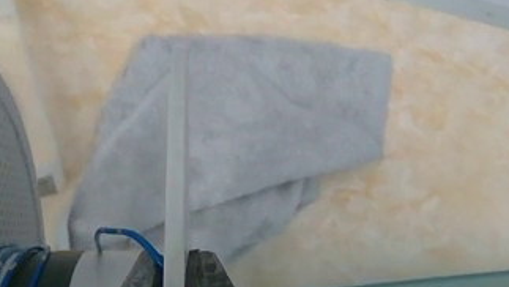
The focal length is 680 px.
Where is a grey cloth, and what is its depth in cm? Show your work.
Location: (287, 98)
Endpoints: (98, 137), (379, 158)
Size in pixels = √((379 − 98)² + (158 − 137)²) = 282 px
Real size ≈ 19.6 cm
Depth = focal length × real size ÷ size in pixels = 680 × 19.6 ÷ 282 = 47.3 cm
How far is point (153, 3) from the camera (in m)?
0.527
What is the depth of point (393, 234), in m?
0.483
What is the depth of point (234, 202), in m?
0.430
